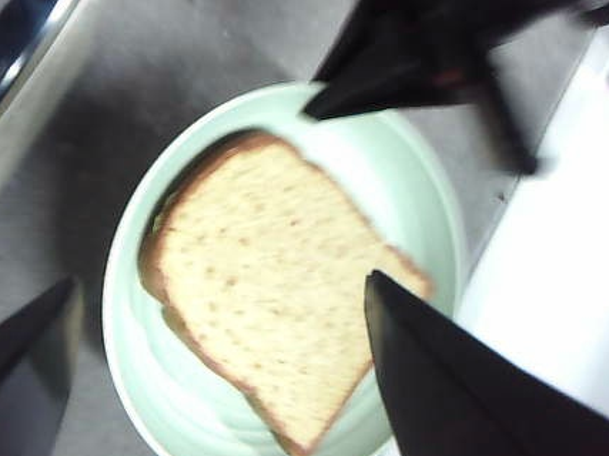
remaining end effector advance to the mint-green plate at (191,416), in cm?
14.5 centimeters

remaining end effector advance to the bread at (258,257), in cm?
15.8 centimeters

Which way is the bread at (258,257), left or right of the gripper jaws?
right

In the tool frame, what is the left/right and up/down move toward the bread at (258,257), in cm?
1.4 centimeters to the right, 8.8 centimeters down

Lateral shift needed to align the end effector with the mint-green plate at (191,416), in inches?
0.7 inches to the left

